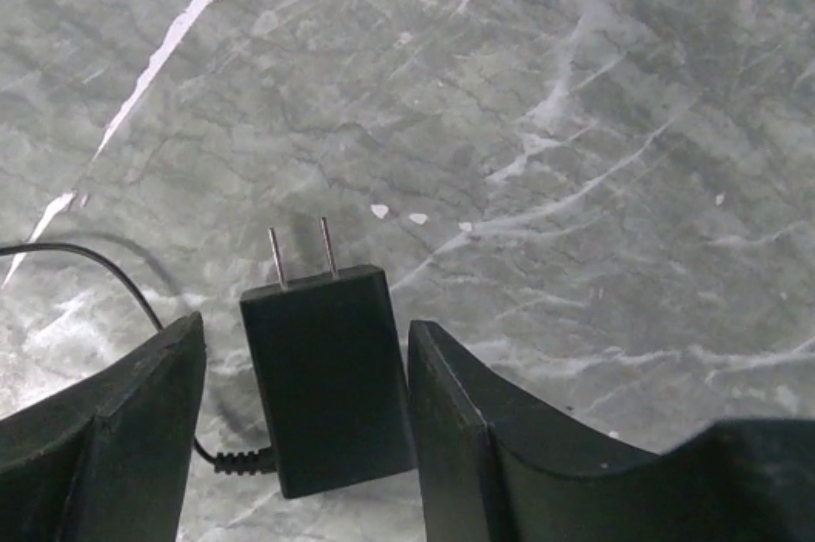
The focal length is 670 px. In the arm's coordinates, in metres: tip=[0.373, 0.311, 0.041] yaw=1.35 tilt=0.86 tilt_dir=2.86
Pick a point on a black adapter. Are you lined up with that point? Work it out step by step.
Black adapter: at (322, 378)
Where the gripper would land if lowered vertically: (308, 334)
Error right in the picture: about 0.003 m
Error up in the picture: about -0.009 m
Picture right, in the arm's axes = (cos(yaw), sin(yaw)) = (cos(1.35), sin(1.35)) = (0.219, 0.976)
Picture up, in the arm's axes = (-sin(yaw), cos(yaw)) = (-0.976, 0.219)
Move = error right * picture right + error up * picture up = 0.003 * (0.219, 0.976) + (-0.009) * (-0.976, 0.219) = (0.009, 0.001) m
New position = tip + move = (0.373, 0.311) + (0.009, 0.001) = (0.382, 0.312) m
Distance to move = sqrt(0.009^2 + 0.001^2) = 0.009 m
Lined up (within 0.02 m)? 0.009 < 0.02, so yes
